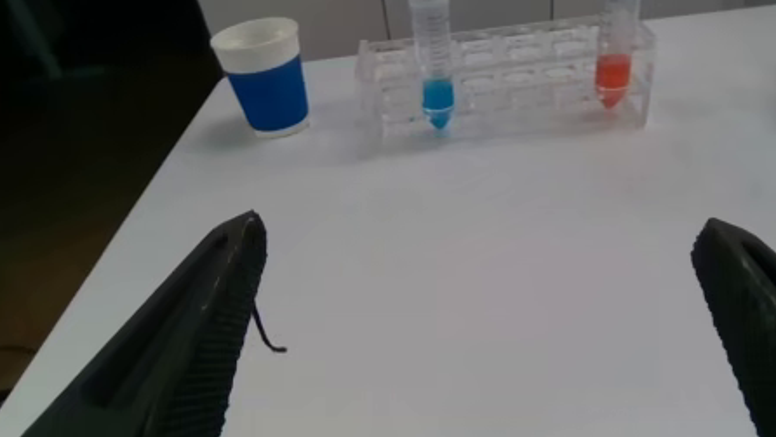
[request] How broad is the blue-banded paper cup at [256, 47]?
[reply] I'd put it at 6.3cm.
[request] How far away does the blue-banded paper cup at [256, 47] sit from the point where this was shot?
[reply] The blue-banded paper cup at [256, 47] sits about 47.0cm away.
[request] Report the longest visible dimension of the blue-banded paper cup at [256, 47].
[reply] 10.8cm or so.
